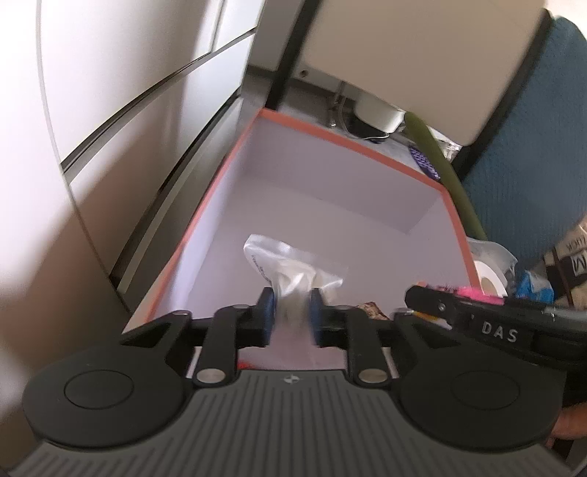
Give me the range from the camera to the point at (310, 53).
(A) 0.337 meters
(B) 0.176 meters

(A) 0.337 meters

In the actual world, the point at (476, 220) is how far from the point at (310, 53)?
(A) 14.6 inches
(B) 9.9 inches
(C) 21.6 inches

(A) 14.6 inches

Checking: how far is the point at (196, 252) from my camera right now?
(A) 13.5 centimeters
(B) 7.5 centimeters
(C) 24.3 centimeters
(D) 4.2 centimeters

(C) 24.3 centimeters

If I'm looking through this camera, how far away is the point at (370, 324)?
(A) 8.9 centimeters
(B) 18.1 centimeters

(A) 8.9 centimeters

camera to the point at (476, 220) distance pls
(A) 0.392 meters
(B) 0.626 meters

(A) 0.392 meters

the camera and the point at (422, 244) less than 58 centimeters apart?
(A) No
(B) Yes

(B) Yes

